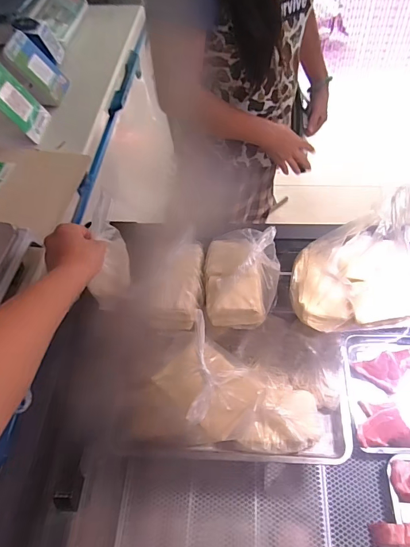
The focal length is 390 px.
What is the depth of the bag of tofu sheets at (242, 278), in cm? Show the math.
Opposite edges: (242, 228), (242, 329)
Physical size ≈ 18.5 cm
Size in pixels = 329 − 228 = 101 px
Depth = focal length × physical size ÷ size in pixels = 390 × 18.5 ÷ 101 = 71.4 cm
